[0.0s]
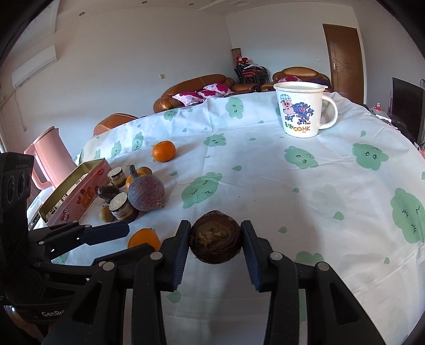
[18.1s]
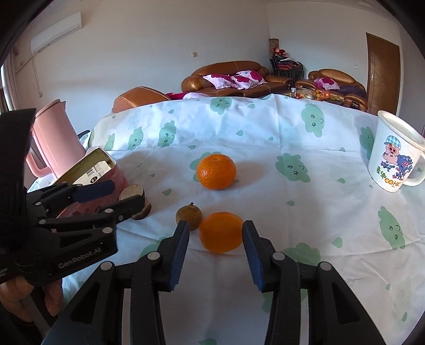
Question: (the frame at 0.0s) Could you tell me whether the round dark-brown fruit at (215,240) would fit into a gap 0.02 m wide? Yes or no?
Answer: no

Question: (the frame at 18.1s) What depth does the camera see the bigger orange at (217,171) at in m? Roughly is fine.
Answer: About 0.18 m from the camera.

